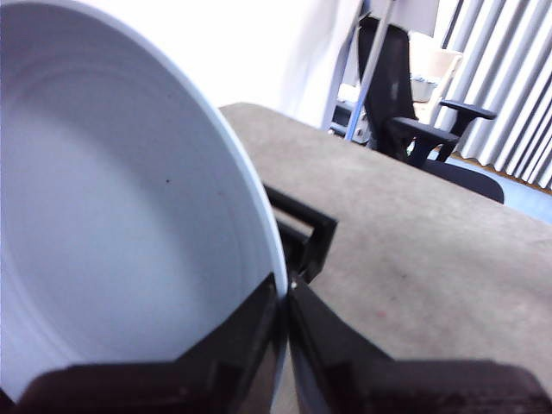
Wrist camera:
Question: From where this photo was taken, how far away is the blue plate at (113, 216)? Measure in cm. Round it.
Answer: 16 cm

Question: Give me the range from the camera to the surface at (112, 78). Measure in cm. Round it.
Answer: 14 cm

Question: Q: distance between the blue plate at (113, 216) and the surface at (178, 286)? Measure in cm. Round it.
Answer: 4 cm

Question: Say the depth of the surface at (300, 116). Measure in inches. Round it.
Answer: 53 in

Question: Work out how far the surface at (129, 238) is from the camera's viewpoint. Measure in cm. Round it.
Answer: 16 cm

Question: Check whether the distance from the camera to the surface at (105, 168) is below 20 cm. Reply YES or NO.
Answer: YES

